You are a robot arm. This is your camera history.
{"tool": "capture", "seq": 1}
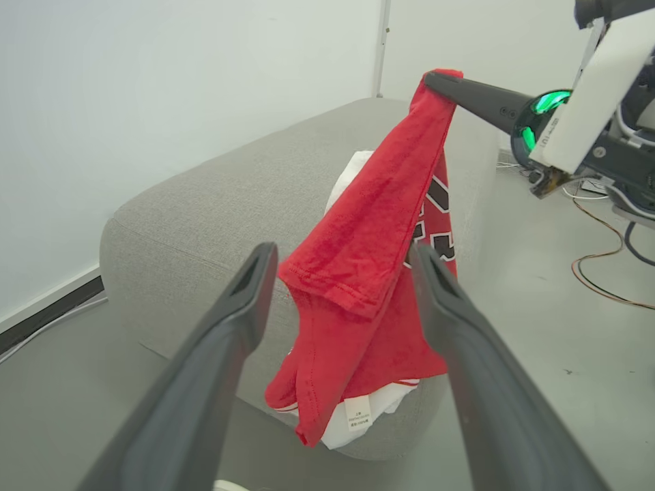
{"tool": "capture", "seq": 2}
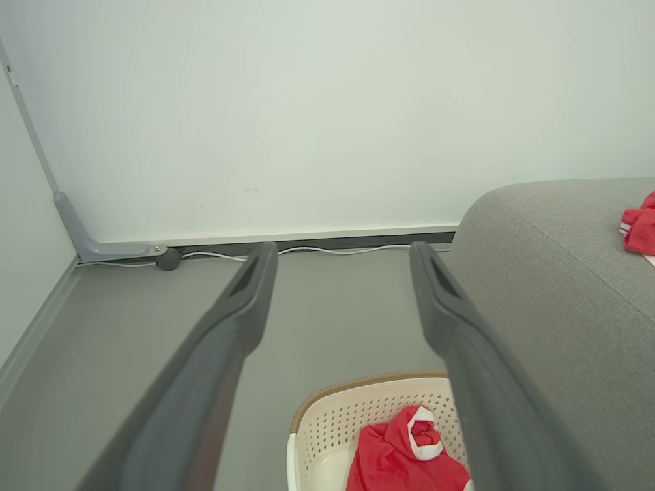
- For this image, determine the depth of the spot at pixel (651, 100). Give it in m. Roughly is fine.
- 0.84 metres
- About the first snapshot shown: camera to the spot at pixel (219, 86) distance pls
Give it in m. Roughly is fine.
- 0.88 metres
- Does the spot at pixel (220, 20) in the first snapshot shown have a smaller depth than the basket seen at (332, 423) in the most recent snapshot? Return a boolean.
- False
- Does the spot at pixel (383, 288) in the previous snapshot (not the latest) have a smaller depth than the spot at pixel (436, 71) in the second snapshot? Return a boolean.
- True
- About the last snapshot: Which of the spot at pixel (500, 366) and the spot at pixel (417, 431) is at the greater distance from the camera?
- The spot at pixel (417, 431)
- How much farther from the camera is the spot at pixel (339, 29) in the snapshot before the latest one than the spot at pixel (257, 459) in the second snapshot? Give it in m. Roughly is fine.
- 0.77 metres
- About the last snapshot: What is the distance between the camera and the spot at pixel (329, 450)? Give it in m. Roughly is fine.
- 0.52 metres
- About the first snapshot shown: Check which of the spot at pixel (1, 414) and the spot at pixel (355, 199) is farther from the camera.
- The spot at pixel (1, 414)
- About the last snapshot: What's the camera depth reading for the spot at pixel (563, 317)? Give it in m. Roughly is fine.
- 0.47 metres
